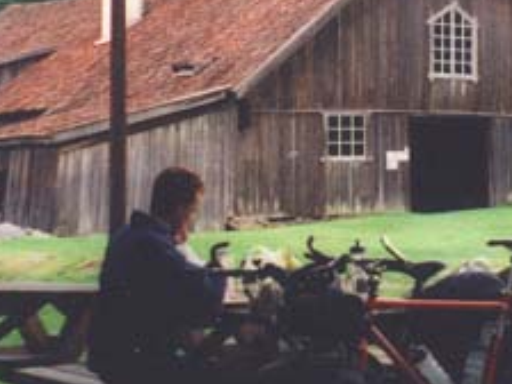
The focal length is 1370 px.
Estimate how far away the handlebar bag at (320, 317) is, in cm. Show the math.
Edge pixels: (284, 317), (366, 317)
Physical span ≈ 37.4 cm
Apparent span = 366 - 284 = 82 px
Depth = focal length · physical span / apparent span = 1370 · 37.4 / 82 = 624.9 cm
